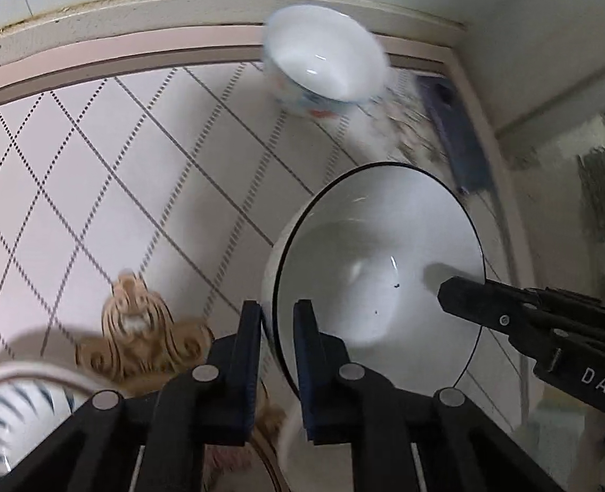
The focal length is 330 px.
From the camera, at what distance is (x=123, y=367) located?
20.6 cm

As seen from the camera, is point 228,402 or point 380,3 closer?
point 228,402

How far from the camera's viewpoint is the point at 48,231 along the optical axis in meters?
0.200

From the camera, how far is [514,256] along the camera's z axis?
1.185ft

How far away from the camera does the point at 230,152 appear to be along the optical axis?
26.1 centimetres

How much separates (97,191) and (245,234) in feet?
0.415

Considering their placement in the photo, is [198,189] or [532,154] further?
[532,154]

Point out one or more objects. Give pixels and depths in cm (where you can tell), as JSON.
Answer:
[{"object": "striped bowl", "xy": [16, 416]}, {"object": "patterned tabletop", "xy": [59, 192], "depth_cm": 20.7}, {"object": "floral bowl", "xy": [325, 64], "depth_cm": 28.7}, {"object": "black-rimmed bowl", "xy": [378, 256], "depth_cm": 16.6}]

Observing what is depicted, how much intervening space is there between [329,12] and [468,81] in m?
0.267

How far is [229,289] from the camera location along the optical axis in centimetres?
24.4

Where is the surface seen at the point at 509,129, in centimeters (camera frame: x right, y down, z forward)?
(34.0, -17.8, 42.6)

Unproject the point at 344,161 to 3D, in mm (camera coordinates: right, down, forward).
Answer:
(40, -78, 295)

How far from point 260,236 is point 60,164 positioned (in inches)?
7.17

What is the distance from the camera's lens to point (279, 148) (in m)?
0.276

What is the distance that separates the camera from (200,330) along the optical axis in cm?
23.1

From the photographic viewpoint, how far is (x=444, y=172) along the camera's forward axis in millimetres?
339

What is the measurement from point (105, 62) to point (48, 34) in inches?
2.90
